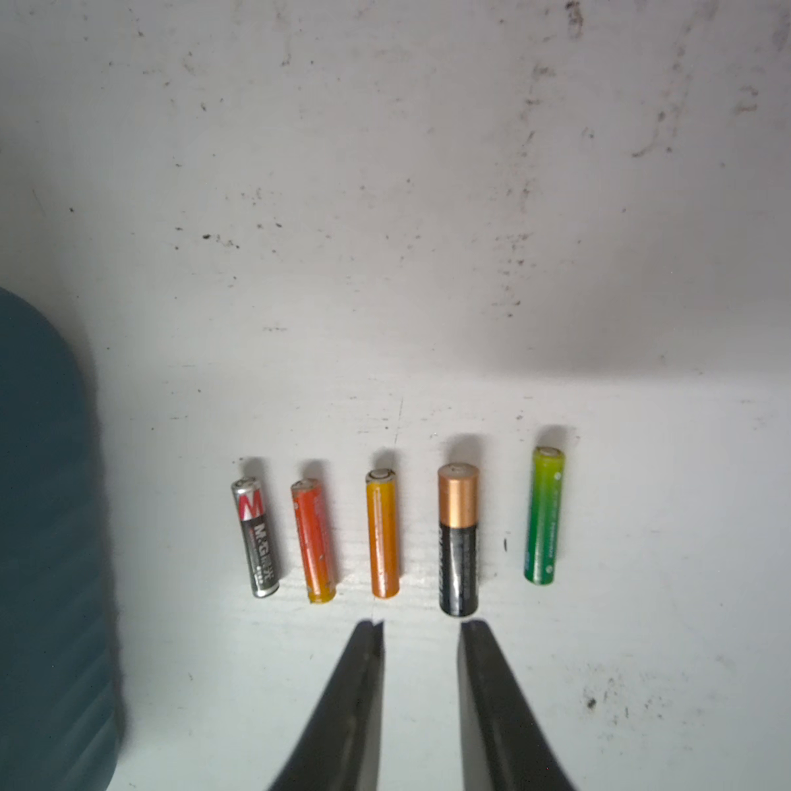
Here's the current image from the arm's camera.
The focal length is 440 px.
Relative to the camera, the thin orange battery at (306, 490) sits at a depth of 16 centimetres.
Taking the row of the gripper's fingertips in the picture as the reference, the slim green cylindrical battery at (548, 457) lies above it.
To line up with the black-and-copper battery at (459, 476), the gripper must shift right.
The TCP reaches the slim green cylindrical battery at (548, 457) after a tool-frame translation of 4 centimetres right, 1 centimetre up and 6 centimetres forward.
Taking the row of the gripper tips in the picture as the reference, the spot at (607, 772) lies below it.
